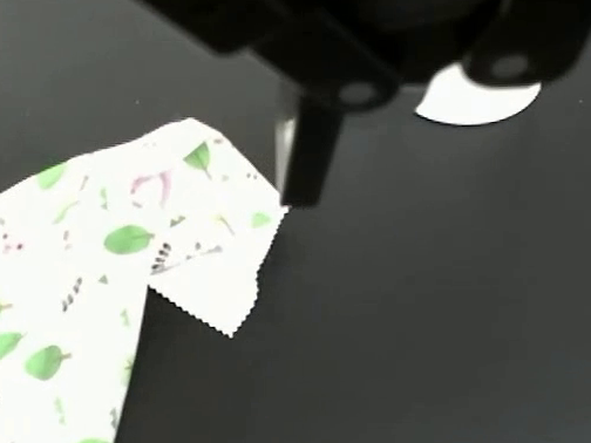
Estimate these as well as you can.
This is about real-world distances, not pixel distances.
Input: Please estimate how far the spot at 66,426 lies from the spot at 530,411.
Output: 17.4 cm
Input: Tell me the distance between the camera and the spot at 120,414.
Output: 30.8 cm
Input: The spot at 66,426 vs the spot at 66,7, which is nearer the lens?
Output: the spot at 66,426
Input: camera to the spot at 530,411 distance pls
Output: 33.4 cm
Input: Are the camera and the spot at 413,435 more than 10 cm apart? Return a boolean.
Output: true
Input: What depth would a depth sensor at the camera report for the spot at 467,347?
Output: 34.8 cm
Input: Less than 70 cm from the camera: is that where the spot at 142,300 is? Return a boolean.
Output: true
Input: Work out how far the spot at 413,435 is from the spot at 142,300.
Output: 11.5 cm
